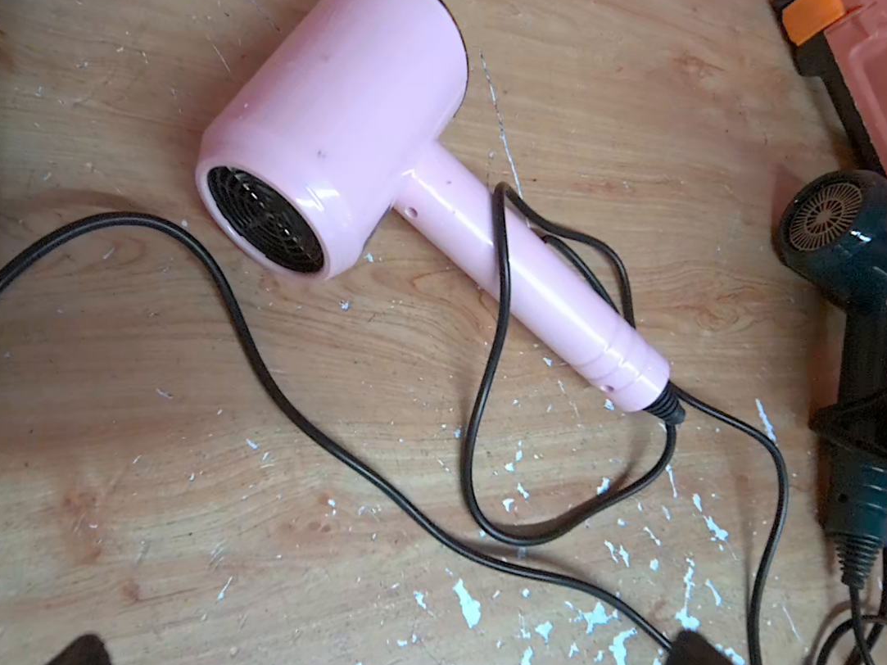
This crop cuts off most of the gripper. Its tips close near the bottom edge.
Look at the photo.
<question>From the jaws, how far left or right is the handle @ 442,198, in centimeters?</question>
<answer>2.6 right</answer>
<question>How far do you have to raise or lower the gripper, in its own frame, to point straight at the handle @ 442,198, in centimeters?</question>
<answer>3.5 up</answer>
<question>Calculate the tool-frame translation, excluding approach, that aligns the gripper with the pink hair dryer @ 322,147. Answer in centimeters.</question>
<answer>2.2 left; 6.0 up</answer>
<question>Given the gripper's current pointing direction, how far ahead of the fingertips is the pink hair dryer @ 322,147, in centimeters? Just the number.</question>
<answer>14.1</answer>
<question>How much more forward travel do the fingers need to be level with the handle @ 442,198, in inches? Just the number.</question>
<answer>7.0</answer>
